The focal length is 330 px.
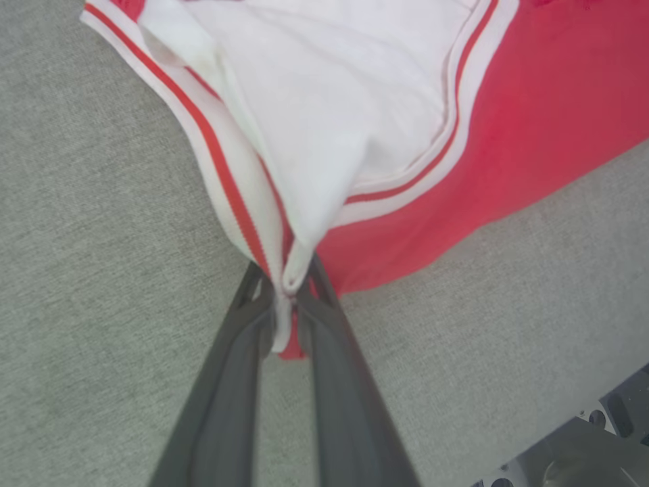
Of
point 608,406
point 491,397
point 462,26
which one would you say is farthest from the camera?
point 608,406

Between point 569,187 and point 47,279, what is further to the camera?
point 569,187

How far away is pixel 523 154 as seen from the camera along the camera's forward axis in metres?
0.15

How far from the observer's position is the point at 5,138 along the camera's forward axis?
0.12m

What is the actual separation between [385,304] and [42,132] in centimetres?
16.5

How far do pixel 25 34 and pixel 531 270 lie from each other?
0.26m

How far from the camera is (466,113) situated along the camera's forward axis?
0.14 meters

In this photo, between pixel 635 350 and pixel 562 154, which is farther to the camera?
pixel 635 350

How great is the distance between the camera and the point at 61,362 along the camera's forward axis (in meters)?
0.12

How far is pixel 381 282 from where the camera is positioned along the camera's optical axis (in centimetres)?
15.0

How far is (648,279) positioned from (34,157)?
0.31 meters

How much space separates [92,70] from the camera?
13.0 centimetres

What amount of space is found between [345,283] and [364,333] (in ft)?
0.09

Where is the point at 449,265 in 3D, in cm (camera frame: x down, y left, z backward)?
(1.0, -5.8, -15.8)

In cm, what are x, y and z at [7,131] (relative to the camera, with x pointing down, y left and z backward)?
(-4.7, 13.2, -12.3)

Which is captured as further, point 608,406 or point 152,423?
point 608,406

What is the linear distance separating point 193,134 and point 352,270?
8.3 centimetres

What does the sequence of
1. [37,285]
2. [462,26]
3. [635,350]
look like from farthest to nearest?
[635,350]
[462,26]
[37,285]

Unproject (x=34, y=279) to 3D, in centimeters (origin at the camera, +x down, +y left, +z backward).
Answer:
(1.5, 11.7, -12.3)

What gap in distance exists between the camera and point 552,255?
170mm

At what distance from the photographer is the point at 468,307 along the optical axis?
162 mm

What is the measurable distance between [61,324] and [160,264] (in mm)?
46

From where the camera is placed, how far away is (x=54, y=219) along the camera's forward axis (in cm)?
12.5
